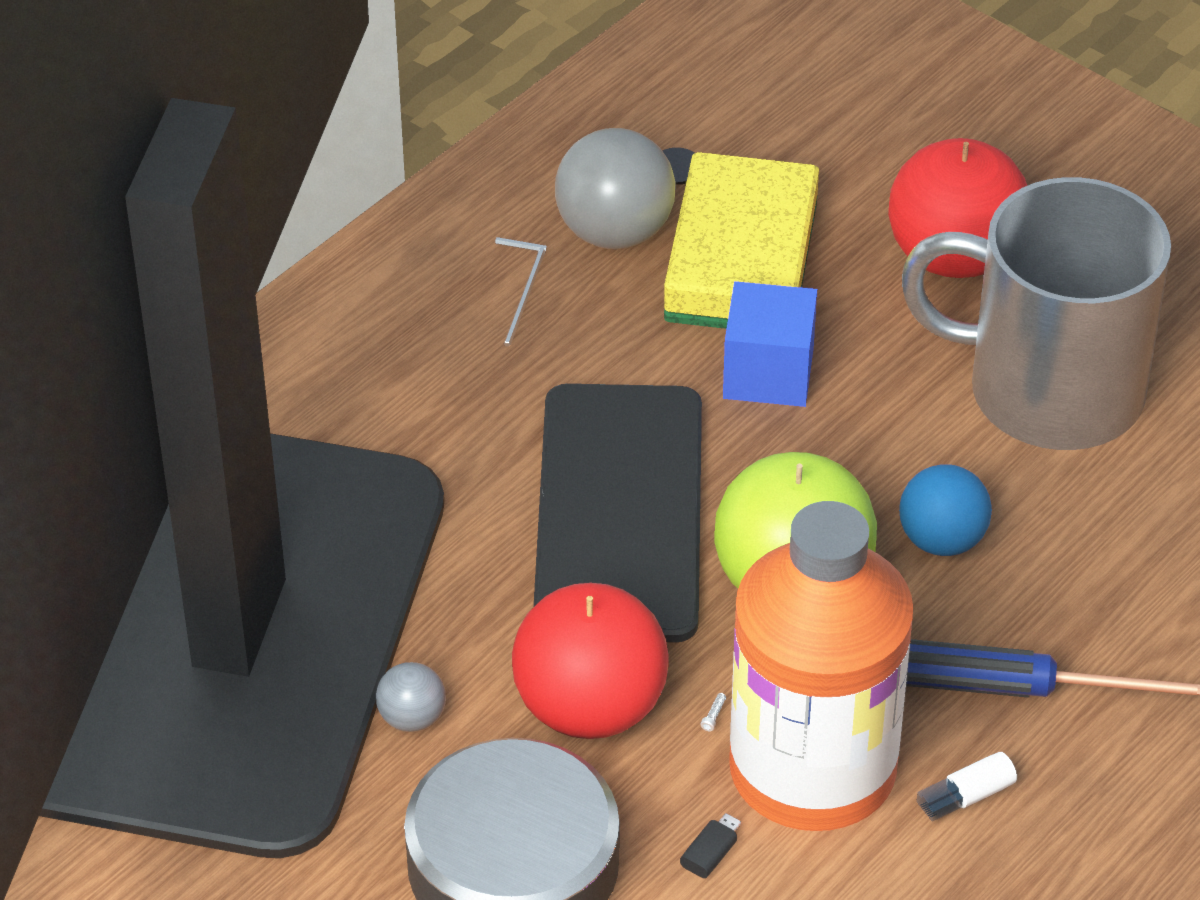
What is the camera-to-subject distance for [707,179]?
1.623 meters

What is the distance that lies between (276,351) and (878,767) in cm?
37.2

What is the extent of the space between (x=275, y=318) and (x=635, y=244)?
172mm

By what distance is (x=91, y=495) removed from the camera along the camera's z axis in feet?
4.159

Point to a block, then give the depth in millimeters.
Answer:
[769, 343], 1531 millimeters

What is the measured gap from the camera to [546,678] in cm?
139.3

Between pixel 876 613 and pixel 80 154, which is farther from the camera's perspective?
pixel 876 613

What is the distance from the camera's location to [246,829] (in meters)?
1.385

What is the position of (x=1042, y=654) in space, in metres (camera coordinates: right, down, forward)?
(0.185, 0.086, 1.437)

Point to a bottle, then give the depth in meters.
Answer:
(819, 674), 1.323 meters

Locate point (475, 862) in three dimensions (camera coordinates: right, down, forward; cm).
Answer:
(-4.9, 16.1, 134.4)

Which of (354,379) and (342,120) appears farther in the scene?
(342,120)

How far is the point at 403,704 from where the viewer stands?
1.411 meters

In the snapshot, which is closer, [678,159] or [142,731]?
[142,731]

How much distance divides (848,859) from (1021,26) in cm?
173.7

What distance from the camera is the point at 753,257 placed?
1587mm

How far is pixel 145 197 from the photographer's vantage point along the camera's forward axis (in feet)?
4.080

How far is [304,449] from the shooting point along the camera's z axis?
5.008 ft

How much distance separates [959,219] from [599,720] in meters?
0.321
